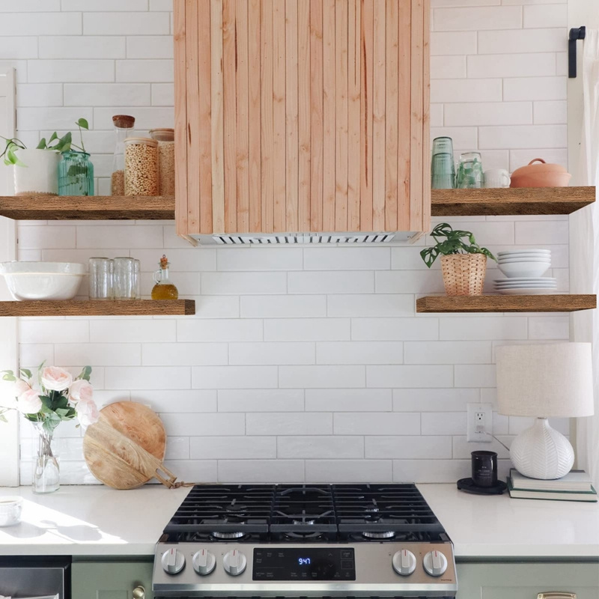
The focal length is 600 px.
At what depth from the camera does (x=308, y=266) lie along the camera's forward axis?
7.70ft

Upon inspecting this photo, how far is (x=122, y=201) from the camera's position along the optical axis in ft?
6.66

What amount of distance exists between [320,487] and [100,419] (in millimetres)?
870

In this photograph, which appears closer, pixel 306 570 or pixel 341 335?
pixel 306 570

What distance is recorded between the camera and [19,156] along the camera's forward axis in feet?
6.93

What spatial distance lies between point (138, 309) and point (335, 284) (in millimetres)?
743

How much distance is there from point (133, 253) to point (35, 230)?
15.7 inches

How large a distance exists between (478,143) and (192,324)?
4.28ft

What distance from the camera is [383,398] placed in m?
2.34

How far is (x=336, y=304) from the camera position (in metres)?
2.35

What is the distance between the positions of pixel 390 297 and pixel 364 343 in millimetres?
204

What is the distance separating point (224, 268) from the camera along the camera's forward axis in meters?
2.36

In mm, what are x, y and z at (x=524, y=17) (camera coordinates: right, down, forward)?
(864, -1083, 2324)

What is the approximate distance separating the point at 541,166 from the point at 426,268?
21.6 inches

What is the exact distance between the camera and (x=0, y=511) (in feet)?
6.07

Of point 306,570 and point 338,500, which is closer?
point 306,570

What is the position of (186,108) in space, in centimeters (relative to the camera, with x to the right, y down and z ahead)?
(-35, -60, 188)

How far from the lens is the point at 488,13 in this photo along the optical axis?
233cm

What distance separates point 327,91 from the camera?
1.87 m

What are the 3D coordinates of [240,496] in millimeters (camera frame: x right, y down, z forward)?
(-205, 687, 2113)

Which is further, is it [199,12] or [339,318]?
[339,318]
